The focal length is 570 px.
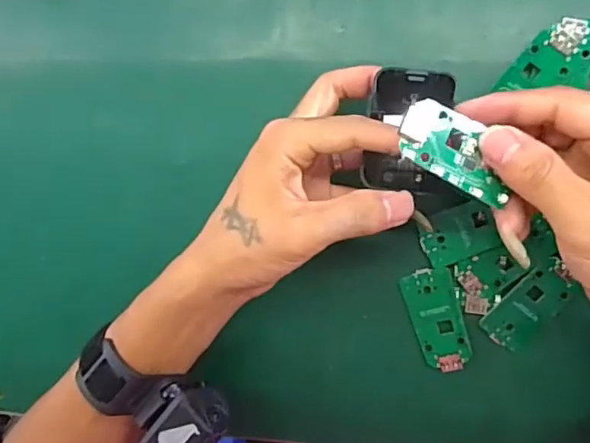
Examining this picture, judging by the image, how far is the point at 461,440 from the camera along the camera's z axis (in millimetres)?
357

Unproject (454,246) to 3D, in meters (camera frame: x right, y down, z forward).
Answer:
(0.096, 0.015, 0.338)

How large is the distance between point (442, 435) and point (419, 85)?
22.1cm

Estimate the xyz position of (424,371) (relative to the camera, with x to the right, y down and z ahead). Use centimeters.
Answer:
(8.4, 9.7, 36.3)

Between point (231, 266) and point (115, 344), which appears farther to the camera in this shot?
point (115, 344)

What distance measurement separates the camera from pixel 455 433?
0.358 m

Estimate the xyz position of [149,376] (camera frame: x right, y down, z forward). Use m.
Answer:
(-0.082, 0.088, 0.326)

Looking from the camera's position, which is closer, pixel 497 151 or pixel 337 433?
pixel 497 151

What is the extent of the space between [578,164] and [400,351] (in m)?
0.164

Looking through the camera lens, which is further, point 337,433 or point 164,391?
point 337,433

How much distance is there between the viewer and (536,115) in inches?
9.73

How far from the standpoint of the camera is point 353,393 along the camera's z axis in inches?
14.57

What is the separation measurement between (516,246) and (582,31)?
13.9 centimetres

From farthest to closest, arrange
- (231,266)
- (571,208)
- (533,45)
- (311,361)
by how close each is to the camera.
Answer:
(311,361) > (533,45) > (231,266) > (571,208)

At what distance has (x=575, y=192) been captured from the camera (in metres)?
0.234

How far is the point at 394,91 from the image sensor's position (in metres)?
0.298

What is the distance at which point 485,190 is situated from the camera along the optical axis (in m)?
0.261

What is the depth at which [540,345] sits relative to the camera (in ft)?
1.103

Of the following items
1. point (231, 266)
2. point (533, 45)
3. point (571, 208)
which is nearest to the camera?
point (571, 208)

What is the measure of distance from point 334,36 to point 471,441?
26.8 centimetres

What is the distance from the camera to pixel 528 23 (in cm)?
32.4

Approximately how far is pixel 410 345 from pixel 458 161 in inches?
5.90

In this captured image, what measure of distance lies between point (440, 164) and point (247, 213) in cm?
9.5
